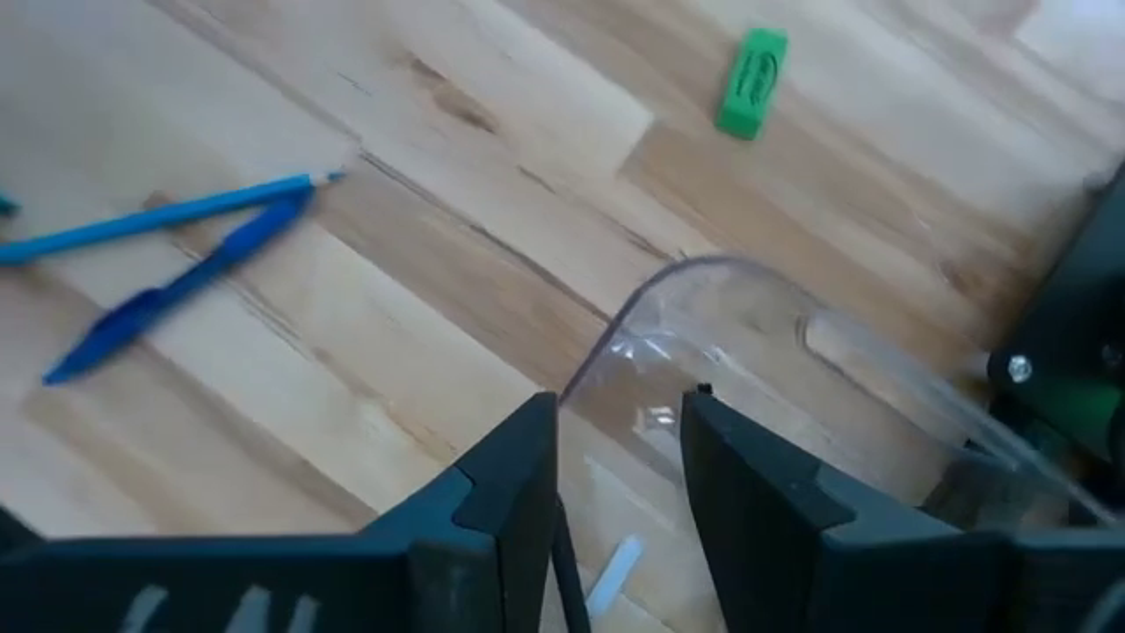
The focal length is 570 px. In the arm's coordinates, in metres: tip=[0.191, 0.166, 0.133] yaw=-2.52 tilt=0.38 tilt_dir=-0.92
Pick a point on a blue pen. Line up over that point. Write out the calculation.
Blue pen: at (130, 319)
Going straight down, the gripper lands at: (601, 366)
Error right in the image: about -0.208 m
Error up in the image: about 0.021 m
Image right, in the arm's axes = (cos(yaw), sin(yaw)) = (cos(-2.52), sin(-2.52)) = (-0.813, -0.582)
Image up, in the arm's axes = (-sin(yaw), cos(yaw)) = (0.582, -0.813)
Move = error right * image right + error up * image up = -0.208 * (-0.813, -0.582) + 0.021 * (0.582, -0.813) = (0.181, 0.104) m
Goal = tip + move = (0.191, 0.166) + (0.181, 0.104) = (0.372, 0.270) m
Distance to move = sqrt(0.181^2 + 0.104^2) = 0.209 m
Lined up before moving (within 0.02 m)? 0.209 >= 0.02, so no
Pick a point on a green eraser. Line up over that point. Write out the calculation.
Green eraser: at (744, 108)
Going straight down, the gripper lands at: (601, 366)
Error right in the image: about 0.065 m
Error up in the image: about 0.117 m
Image right, in the arm's axes = (cos(yaw), sin(yaw)) = (cos(-2.52), sin(-2.52)) = (-0.813, -0.582)
Image up, in the arm's axes = (-sin(yaw), cos(yaw)) = (0.582, -0.813)
Move = error right * image right + error up * image up = 0.065 * (-0.813, -0.582) + 0.117 * (0.582, -0.813) = (0.015, -0.133) m
Goal = tip + move = (0.191, 0.166) + (0.015, -0.133) = (0.206, 0.033) m
Distance to move = sqrt(0.015^2 + (-0.133)^2) = 0.134 m
Lined up before moving (within 0.02 m)? 0.134 >= 0.02, so no
